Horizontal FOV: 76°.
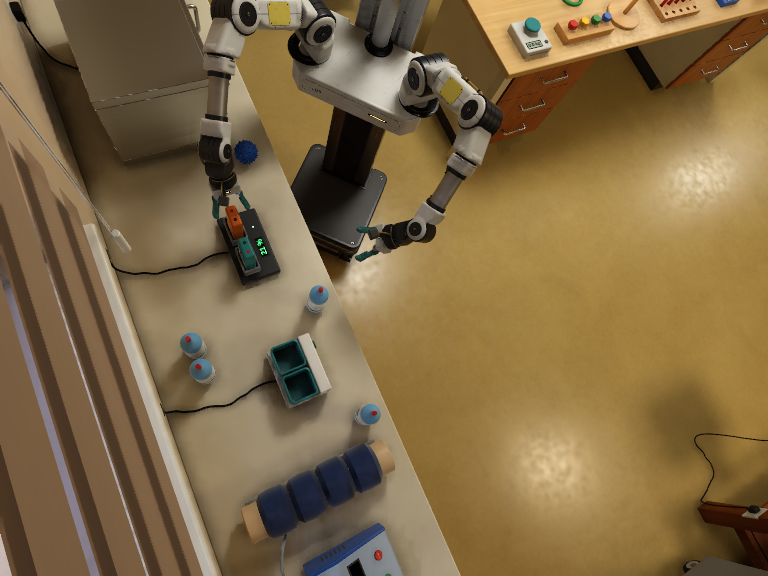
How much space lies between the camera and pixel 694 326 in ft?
9.366

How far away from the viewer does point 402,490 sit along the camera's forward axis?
4.549 ft

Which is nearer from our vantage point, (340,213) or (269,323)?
(269,323)

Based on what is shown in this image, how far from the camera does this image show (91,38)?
4.108ft

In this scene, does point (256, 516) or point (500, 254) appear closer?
point (256, 516)

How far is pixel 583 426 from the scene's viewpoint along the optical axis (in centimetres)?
251.8

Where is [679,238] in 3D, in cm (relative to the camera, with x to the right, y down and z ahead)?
(182.6, -30.6, 302.3)

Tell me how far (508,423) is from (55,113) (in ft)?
7.259

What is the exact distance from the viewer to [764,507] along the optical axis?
7.798 ft

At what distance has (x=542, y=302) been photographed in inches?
105.40

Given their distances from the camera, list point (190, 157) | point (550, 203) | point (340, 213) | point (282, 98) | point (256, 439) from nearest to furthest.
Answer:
point (256, 439) < point (190, 157) < point (340, 213) < point (282, 98) < point (550, 203)

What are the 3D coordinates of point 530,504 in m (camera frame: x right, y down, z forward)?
(0.701, 1.036, 2.341)

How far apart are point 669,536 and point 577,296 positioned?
1.278m

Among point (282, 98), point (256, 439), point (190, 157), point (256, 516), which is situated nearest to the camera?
point (256, 516)

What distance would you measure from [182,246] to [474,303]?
157.7cm

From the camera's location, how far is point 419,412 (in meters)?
2.352

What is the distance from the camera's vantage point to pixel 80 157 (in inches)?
57.47

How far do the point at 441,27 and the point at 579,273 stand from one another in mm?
1528

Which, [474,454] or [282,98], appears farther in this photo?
[282,98]

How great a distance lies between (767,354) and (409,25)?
289.5 cm

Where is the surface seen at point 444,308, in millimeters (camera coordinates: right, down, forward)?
(314, 106, 2538)

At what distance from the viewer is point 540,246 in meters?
2.780

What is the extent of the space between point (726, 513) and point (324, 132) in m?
2.792
